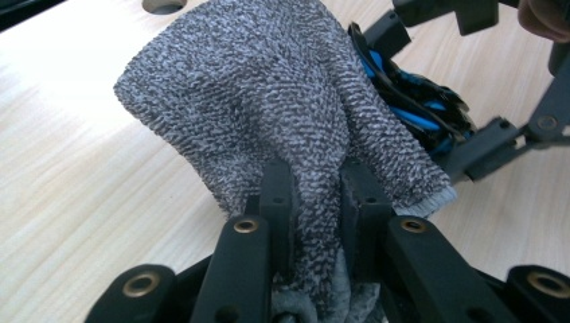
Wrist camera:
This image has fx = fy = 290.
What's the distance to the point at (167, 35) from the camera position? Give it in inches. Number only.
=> 4.2
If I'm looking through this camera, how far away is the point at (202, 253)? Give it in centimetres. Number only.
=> 19.1
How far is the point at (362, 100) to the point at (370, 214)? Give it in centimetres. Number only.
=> 4.2
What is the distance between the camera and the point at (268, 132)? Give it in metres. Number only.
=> 0.096
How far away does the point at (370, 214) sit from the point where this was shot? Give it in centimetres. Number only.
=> 7.4
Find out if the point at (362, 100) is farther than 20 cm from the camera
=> No
